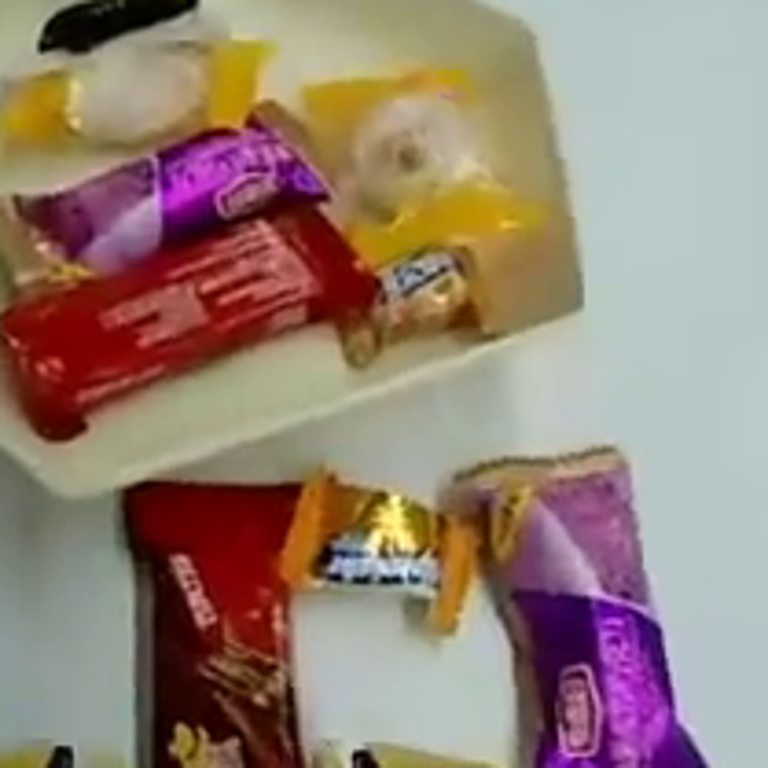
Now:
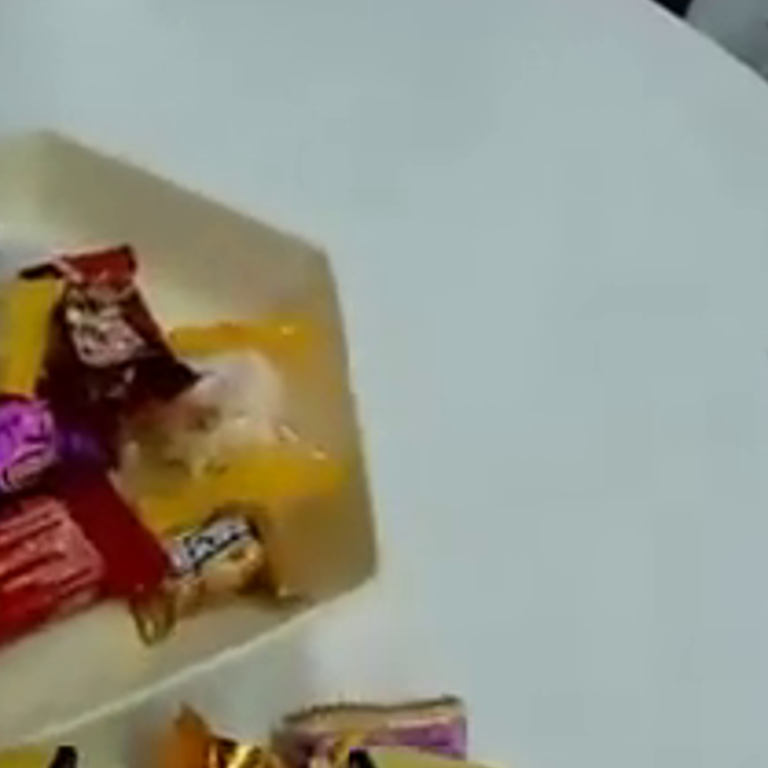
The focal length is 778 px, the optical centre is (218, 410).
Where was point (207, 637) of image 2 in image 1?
[414, 364]
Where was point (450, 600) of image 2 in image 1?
[641, 365]
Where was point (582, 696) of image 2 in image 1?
[760, 480]
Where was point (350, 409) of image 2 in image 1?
[555, 161]
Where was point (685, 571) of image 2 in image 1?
out of view
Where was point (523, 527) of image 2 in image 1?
[711, 309]
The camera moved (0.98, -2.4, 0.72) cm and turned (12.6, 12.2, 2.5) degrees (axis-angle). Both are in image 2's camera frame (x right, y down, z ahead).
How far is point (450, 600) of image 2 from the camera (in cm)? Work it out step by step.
Same point in image 1: (641, 365)
Lens distortion: too large to triangulate
Estimated depth ≈ 20.0 cm
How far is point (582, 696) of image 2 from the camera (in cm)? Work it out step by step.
Same point in image 1: (760, 480)
Lens distortion: too large to triangulate
Estimated depth ≈ 18.4 cm
